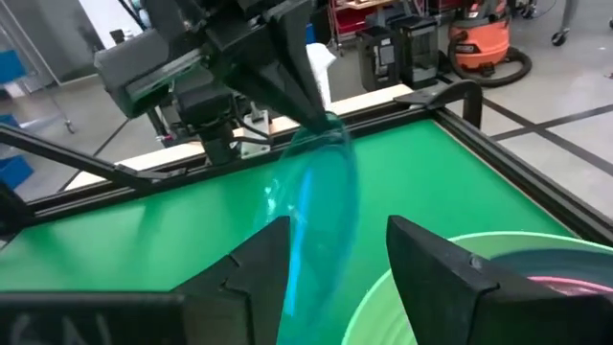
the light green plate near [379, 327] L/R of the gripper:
right
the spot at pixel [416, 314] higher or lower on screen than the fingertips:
lower
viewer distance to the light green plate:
0.221 m
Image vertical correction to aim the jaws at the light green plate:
down
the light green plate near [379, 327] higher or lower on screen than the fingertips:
lower
